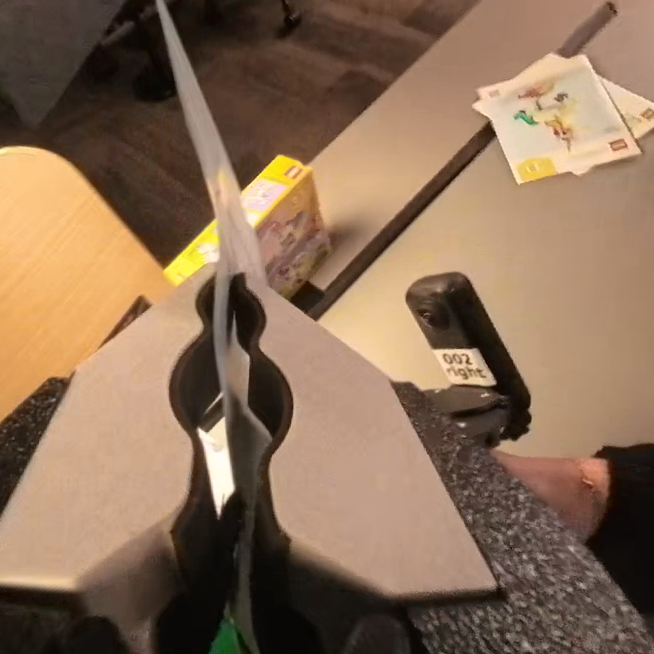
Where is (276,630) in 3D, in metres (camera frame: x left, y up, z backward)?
(0.012, -0.062, -0.111)

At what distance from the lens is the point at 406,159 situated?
0.738 metres

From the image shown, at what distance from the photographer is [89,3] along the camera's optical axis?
0.884 feet

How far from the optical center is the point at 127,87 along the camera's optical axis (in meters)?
2.249

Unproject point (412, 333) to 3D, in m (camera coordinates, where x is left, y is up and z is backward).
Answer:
(-0.081, -0.008, -0.612)

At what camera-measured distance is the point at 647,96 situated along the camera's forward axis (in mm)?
726

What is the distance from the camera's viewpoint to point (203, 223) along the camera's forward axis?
1793mm

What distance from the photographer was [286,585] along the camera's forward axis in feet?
0.240

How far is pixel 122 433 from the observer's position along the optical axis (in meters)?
0.080

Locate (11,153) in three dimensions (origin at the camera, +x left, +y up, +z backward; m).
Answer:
(0.187, 0.102, -0.297)

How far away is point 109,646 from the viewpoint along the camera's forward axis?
0.054 m

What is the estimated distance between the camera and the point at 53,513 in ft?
0.219
